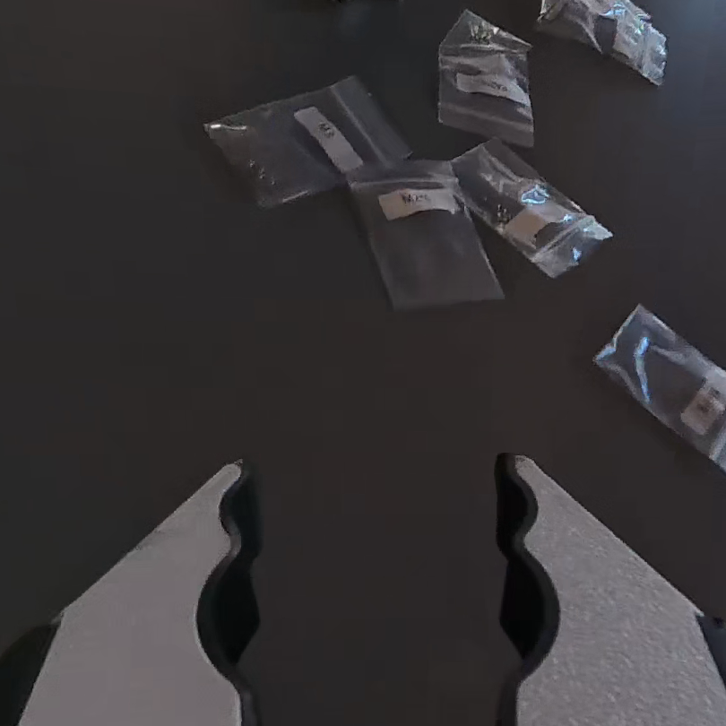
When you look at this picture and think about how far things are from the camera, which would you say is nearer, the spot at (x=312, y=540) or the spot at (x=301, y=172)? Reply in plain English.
The spot at (x=312, y=540) is in front.
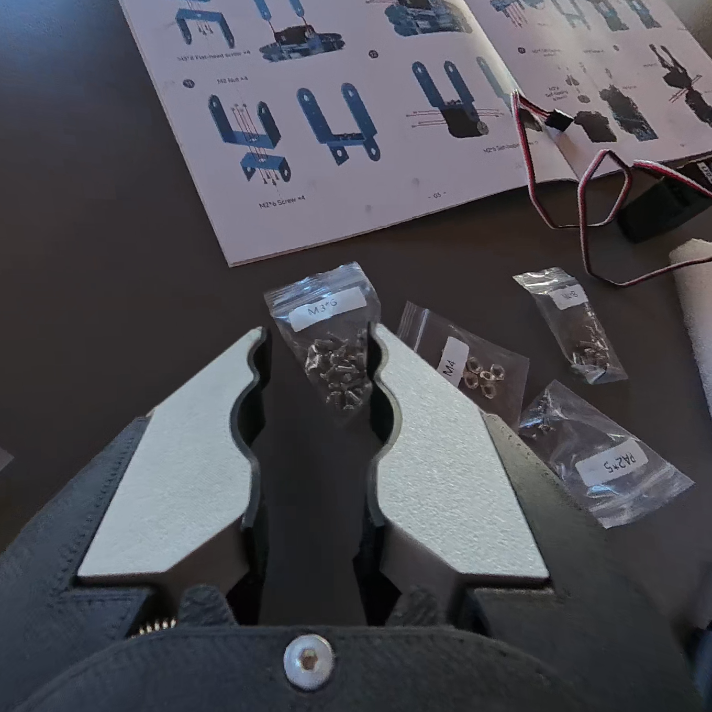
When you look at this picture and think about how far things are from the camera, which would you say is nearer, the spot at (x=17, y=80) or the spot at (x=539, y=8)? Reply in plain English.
The spot at (x=17, y=80) is in front.
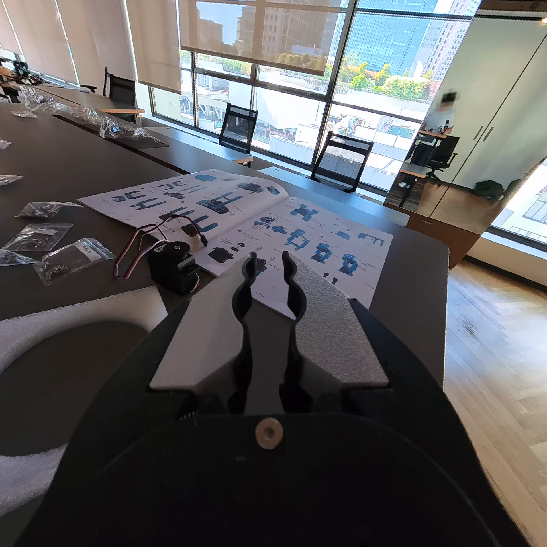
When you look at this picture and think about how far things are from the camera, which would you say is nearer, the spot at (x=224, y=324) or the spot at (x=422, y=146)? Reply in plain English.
The spot at (x=224, y=324) is in front.
